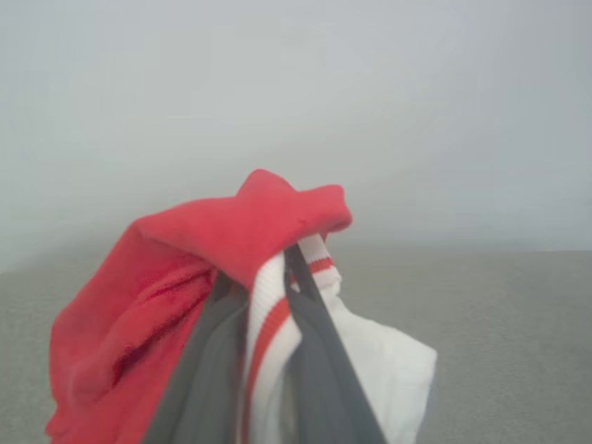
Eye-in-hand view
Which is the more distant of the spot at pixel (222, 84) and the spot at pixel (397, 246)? spot at pixel (397, 246)
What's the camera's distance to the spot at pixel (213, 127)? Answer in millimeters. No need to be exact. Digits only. 503
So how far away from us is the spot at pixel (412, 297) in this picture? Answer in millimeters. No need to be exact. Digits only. 458
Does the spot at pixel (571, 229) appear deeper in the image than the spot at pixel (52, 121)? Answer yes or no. Yes
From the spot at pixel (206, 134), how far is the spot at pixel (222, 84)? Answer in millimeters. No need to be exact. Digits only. 77
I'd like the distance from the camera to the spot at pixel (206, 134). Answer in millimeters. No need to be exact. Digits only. 507
